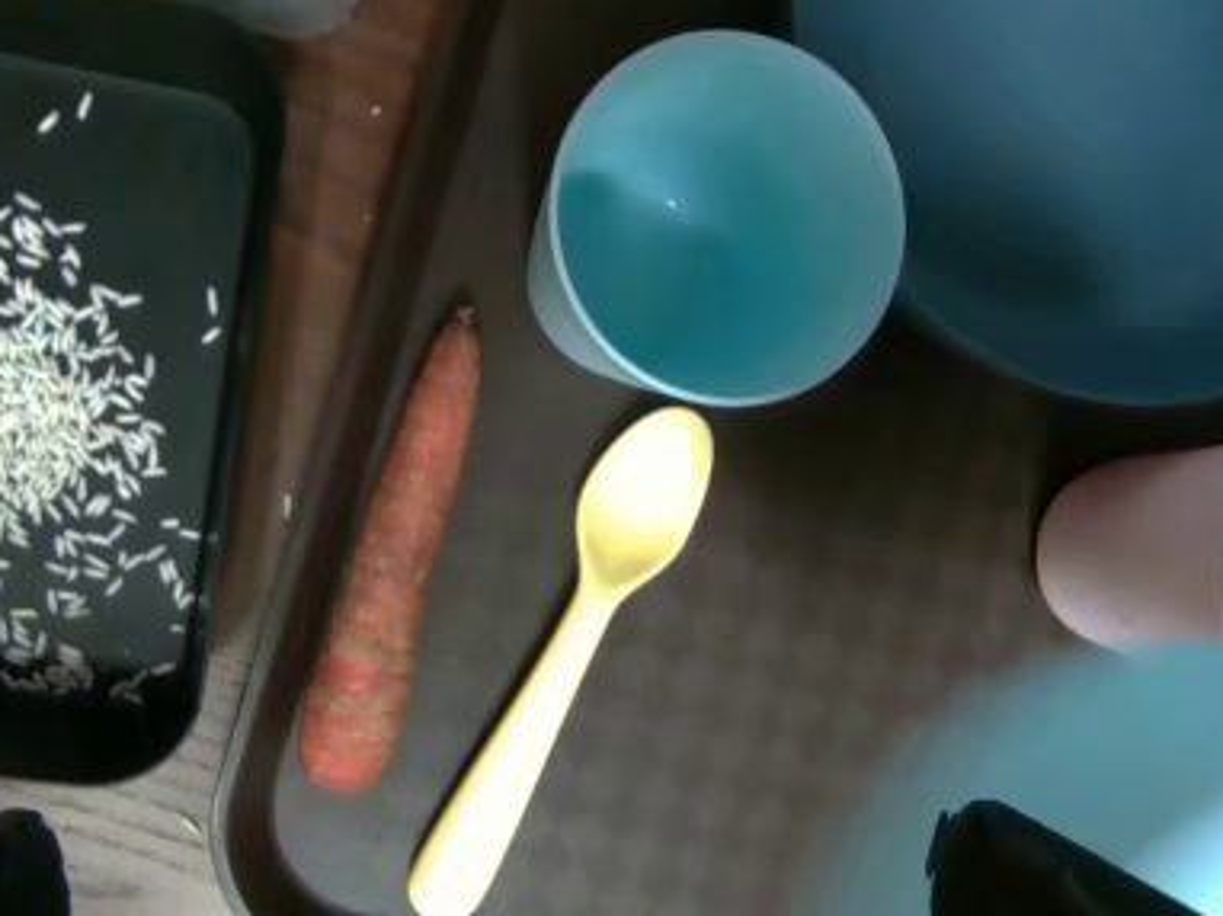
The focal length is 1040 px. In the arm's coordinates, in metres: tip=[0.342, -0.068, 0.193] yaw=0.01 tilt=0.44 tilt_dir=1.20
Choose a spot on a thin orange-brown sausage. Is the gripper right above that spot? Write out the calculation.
Thin orange-brown sausage: at (360, 696)
Going straight down, the gripper lands at: (368, 593)
Gap right in the picture ≈ -0.002 m
Gap up in the picture ≈ -0.026 m
Picture right, in the arm's axes = (cos(yaw), sin(yaw)) = (cos(0.01), sin(0.01)) = (1.000, 0.010)
Picture up, in the arm's axes = (-sin(yaw), cos(yaw)) = (-0.010, 1.000)
Move = gap right × picture right + gap up × picture up = -0.002 × (1.000, 0.010) + (-0.026) × (-0.010, 1.000) = (-0.002, -0.026) m
New position = tip + move = (0.342, -0.068) + (-0.002, -0.026) = (0.340, -0.094) m
Length of the move = √((-0.002)² + (-0.026)²) = 0.026 m
Lined up (within 0.02 m)? 0.026 ≥ 0.02, so no
